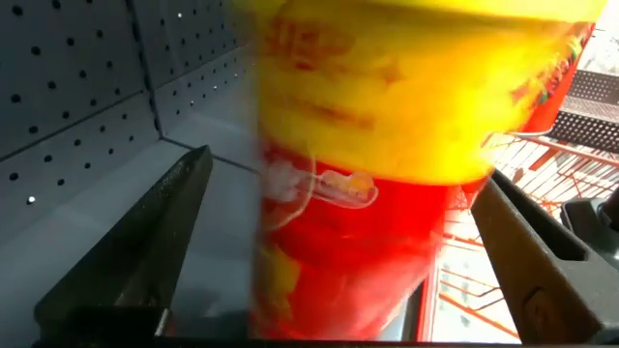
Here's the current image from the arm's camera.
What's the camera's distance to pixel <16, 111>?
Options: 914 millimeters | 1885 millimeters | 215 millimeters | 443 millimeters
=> 215 millimeters
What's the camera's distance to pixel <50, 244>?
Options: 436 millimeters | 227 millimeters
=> 227 millimeters
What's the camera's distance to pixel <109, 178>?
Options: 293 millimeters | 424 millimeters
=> 293 millimeters
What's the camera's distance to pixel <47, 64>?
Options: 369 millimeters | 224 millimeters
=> 224 millimeters
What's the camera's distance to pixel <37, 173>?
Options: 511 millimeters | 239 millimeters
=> 239 millimeters
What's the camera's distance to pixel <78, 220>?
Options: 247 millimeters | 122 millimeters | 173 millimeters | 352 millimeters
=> 247 millimeters
